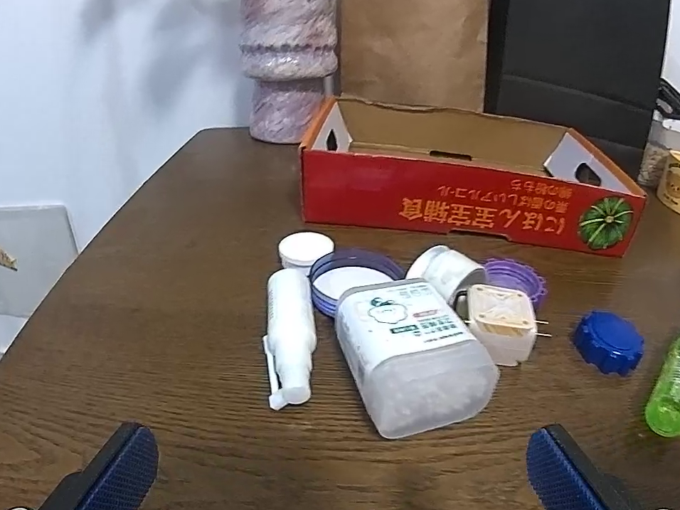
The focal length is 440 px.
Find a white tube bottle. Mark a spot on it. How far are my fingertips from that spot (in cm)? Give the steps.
Where the fingertips would meet: pixel (339, 411), depth ≈ 13.1 cm
White tube bottle: pixel (290, 342), depth ≈ 23.9 cm
Forward = object depth - fingertip depth = 23.9 - 13.1 = 10.8 cm
Right of the fingertips ≈ -2.7 cm
Down from the fingertips ≈ -1.0 cm
Straight-line distance = √(forward² + right² + down²) = √(10.8² + (-2.7)² + (-1.0)²) = 11.2 cm
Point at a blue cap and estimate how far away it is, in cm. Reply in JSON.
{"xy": [606, 338], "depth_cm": 25.5}
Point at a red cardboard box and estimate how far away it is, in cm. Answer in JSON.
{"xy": [377, 166], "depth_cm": 34.7}
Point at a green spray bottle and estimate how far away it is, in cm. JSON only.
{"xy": [669, 410], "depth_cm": 19.9}
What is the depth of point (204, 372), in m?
0.248
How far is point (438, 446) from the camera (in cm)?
21.3
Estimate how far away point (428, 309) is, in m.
0.233
